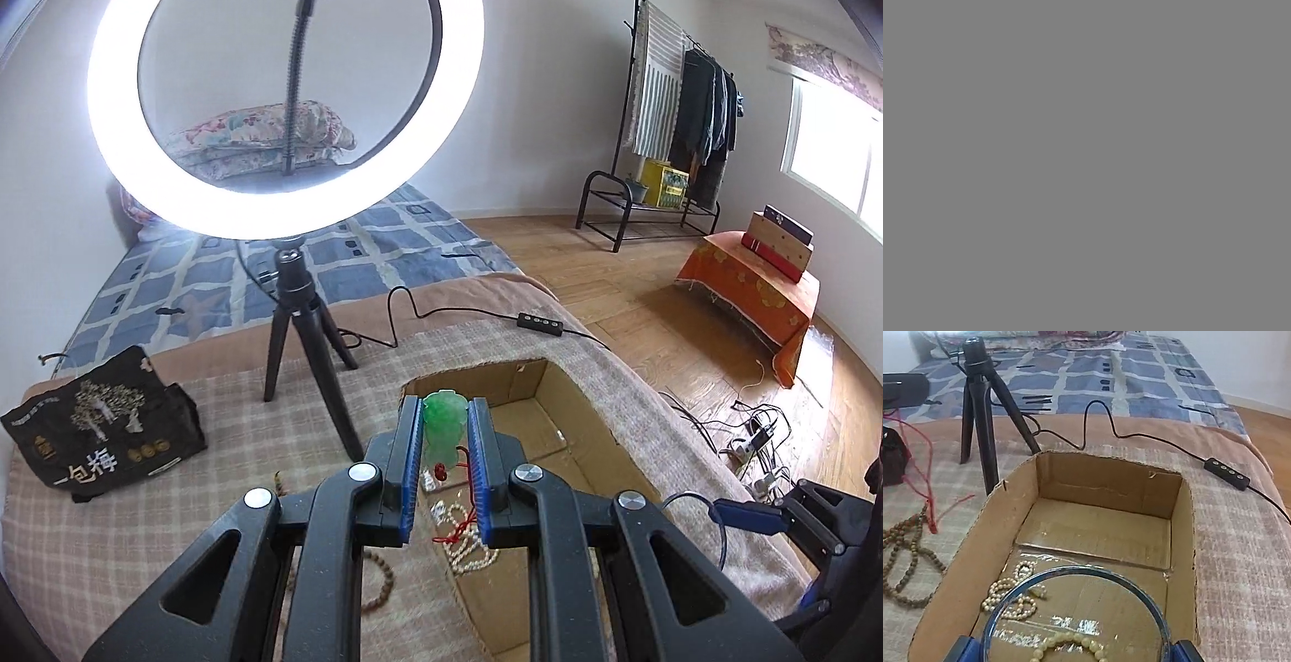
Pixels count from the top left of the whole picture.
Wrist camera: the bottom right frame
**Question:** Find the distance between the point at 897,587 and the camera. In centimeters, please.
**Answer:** Roughly 28.0 centimeters from the viewpoint.

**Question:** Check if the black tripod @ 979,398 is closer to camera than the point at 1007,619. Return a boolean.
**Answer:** false

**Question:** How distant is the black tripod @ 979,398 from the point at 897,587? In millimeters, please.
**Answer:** Looks like 223 millimeters.

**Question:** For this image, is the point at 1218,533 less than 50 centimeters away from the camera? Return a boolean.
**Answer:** true

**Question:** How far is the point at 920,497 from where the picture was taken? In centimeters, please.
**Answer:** The point at 920,497 sits about 40.0 centimeters away.

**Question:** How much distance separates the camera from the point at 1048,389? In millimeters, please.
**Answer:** Approximately 757 millimeters.

